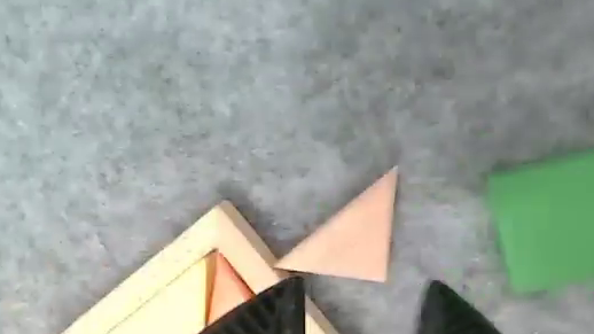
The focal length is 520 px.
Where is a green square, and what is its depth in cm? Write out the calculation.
Location: (564, 218)
Edge pixels: (555, 159), (573, 283)
Size in pixels = sqrt((573 - 555)**2 + (283 - 159)**2) = 125 px
Physical size ~ 3.7 cm
Distance = focal length * physical size / size in pixels = 520 * 3.7 / 125 = 15.4 cm
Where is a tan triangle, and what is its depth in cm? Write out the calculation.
Location: (346, 241)
Edge pixels: (334, 215), (385, 277)
Size in pixels = sqrt((385 - 334)**2 + (277 - 215)**2) = 80 px
Physical size ~ 2.5 cm
Distance = focal length * physical size / size in pixels = 520 * 2.5 / 80 = 16.2 cm
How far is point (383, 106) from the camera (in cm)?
15.2
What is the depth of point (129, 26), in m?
0.157
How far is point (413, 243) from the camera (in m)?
0.160
